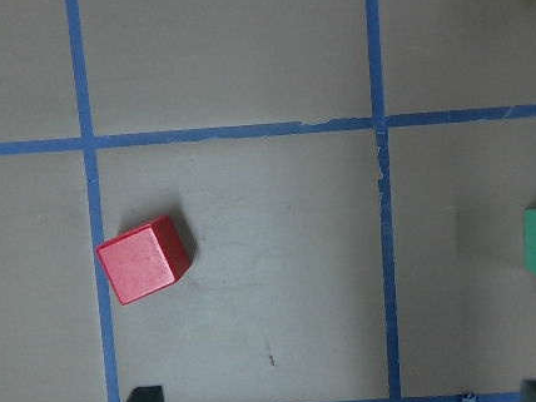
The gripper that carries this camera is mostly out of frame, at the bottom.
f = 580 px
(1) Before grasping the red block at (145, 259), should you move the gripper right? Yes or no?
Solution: No
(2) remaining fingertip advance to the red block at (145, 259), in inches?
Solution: 10.8 in from the fingertips.
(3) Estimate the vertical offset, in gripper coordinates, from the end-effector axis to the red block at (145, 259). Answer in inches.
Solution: Shift 1.1 in down.
